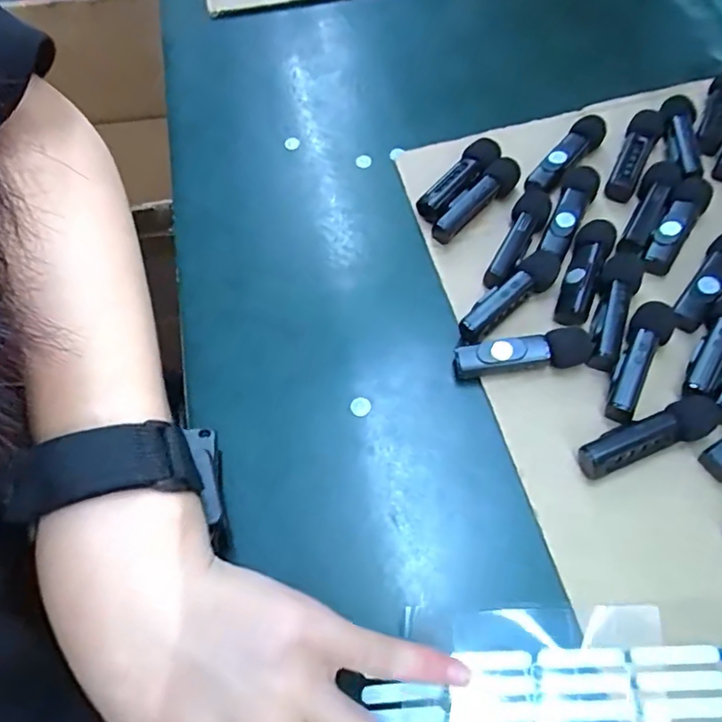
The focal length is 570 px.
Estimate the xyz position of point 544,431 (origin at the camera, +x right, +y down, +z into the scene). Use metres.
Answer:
(0.088, 0.034, 0.272)

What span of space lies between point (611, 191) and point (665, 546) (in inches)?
7.80

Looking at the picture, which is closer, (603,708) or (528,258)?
(603,708)

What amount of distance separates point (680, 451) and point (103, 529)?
24.5 cm

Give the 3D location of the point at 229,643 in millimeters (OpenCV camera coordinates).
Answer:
(-42, 89, 178)

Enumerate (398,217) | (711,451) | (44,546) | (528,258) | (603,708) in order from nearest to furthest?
1. (44,546)
2. (603,708)
3. (711,451)
4. (528,258)
5. (398,217)

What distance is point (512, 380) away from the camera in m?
0.284

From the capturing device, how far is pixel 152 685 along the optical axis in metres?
0.170

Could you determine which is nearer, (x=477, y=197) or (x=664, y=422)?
(x=664, y=422)

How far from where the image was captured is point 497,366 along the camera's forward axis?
0.912 feet

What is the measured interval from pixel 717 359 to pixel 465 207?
0.150 metres

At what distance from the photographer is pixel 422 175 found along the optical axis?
1.206ft

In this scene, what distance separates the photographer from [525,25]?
0.466 metres

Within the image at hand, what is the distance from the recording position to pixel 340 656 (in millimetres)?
190

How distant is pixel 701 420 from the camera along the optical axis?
0.258 m

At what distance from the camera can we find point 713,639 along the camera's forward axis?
225mm

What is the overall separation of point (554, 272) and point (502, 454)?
105 millimetres

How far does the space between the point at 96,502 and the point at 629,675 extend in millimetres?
208

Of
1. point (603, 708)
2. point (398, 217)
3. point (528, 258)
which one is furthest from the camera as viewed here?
point (398, 217)

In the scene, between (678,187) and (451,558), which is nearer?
(451,558)

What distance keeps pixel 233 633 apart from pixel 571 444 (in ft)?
0.566

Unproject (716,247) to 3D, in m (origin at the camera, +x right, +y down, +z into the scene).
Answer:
(0.188, -0.060, 0.299)

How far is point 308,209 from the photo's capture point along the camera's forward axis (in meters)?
0.370
